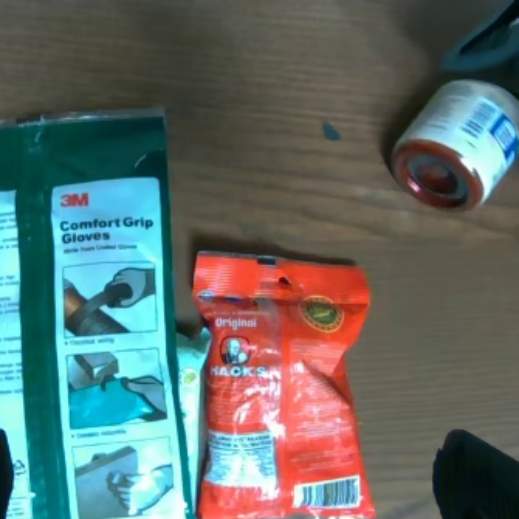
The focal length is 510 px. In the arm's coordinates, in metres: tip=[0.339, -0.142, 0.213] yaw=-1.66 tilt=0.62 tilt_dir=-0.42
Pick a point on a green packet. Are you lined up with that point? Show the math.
Green packet: at (101, 310)
Where the gripper would land if lowered straight down: (142, 383)
Offset right in the picture ≈ -0.022 m
Offset up in the picture ≈ 0.038 m
Picture right, in the arm's axes = (cos(yaw), sin(yaw)) = (cos(-1.66), sin(-1.66)) = (-0.089, -0.996)
Picture up, in the arm's axes = (-sin(yaw), cos(yaw)) = (0.996, -0.089)
Move = offset right * picture right + offset up * picture up = -0.022 * (-0.089, -0.996) + 0.038 * (0.996, -0.089) = (0.040, 0.019) m
Goal = tip + move = (0.339, -0.142) + (0.040, 0.019) = (0.379, -0.123) m
Distance to move = sqrt(0.040^2 + 0.019^2) = 0.044 m
Lined up (within 0.02 m)? 0.044 >= 0.02, so no
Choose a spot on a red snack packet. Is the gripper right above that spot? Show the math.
Red snack packet: at (281, 386)
Where the gripper would land if lowered straight down: (142, 383)
Offset right in the picture ≈ 0.081 m
Offset up in the picture ≈ -0.003 m
Picture right, in the arm's axes = (cos(yaw), sin(yaw)) = (cos(-1.66), sin(-1.66)) = (-0.089, -0.996)
Picture up, in the arm's axes = (-sin(yaw), cos(yaw)) = (0.996, -0.089)
Move = offset right * picture right + offset up * picture up = 0.081 * (-0.089, -0.996) + (-0.003) * (0.996, -0.089) = (-0.010, -0.080) m
Goal = tip + move = (0.339, -0.142) + (-0.010, -0.080) = (0.329, -0.222) m
Distance to move = sqrt((-0.010)^2 + (-0.080)^2) = 0.081 m
Lined up (within 0.02 m)? 0.081 >= 0.02, so no
